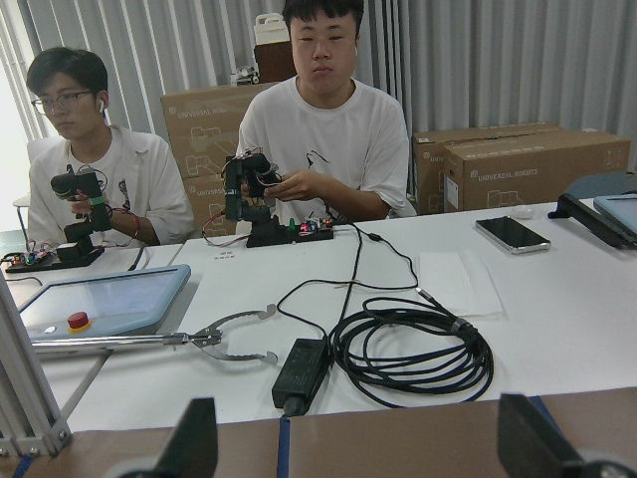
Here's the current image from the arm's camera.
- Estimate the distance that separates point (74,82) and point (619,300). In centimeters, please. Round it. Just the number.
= 129
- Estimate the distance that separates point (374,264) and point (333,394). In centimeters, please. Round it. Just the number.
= 36
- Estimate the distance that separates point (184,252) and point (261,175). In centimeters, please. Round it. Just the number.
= 25
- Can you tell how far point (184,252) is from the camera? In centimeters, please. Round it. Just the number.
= 106
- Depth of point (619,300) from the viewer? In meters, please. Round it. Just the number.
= 0.70
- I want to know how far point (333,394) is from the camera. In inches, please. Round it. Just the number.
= 23
